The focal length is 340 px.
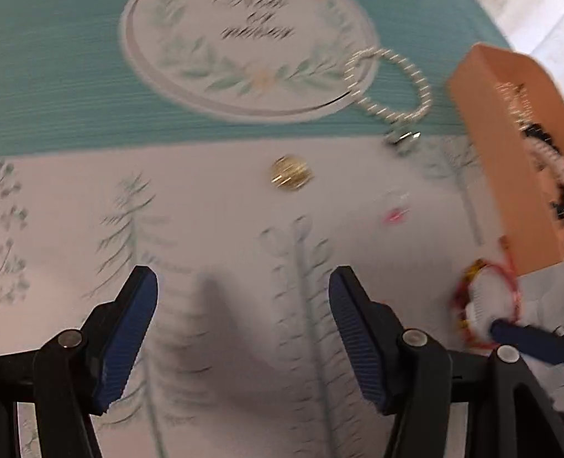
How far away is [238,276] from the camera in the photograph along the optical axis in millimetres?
169

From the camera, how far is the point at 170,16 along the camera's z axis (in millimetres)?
208

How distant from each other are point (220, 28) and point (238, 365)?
0.22 m

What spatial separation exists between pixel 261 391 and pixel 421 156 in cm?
17.7

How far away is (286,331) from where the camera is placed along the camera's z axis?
16.7 centimetres

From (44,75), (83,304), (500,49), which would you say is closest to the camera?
(83,304)

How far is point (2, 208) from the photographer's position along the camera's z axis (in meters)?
0.15

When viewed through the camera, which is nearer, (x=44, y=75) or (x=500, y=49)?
(x=44, y=75)

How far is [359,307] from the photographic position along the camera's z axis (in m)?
0.10

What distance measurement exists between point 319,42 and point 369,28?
60mm

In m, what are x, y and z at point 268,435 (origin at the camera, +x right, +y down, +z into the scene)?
(-0.004, 0.106, 0.150)

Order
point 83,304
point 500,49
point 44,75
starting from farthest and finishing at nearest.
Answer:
point 500,49, point 44,75, point 83,304

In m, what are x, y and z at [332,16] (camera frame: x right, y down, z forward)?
(0.047, -0.175, 0.242)

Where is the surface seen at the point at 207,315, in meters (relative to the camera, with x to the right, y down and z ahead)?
(-0.035, 0.043, 0.160)

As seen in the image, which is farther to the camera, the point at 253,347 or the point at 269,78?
the point at 269,78

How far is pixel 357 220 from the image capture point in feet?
0.63

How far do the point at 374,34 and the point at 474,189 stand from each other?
5.97 inches

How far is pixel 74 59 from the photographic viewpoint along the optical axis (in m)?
0.18

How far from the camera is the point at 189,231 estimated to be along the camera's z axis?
0.17 m

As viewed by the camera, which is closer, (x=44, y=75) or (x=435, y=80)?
(x=44, y=75)

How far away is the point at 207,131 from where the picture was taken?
0.19 meters

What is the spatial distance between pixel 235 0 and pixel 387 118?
154 mm

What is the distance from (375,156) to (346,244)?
0.06 m
